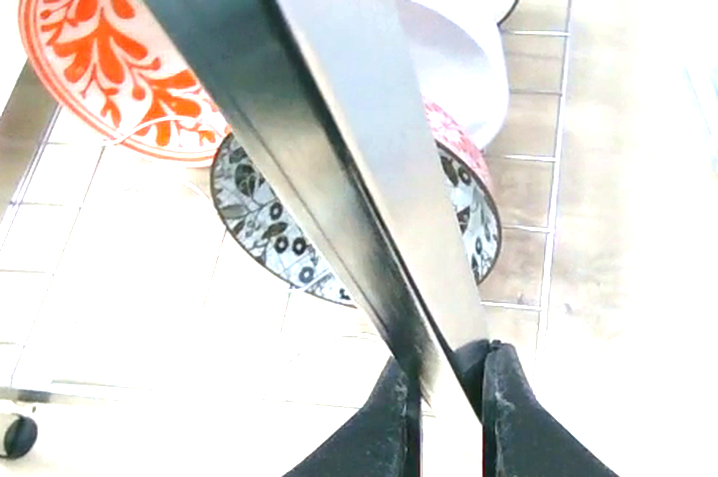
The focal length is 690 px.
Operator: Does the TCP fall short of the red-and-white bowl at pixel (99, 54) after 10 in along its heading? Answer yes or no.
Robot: No
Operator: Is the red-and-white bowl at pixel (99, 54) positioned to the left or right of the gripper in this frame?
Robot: Left
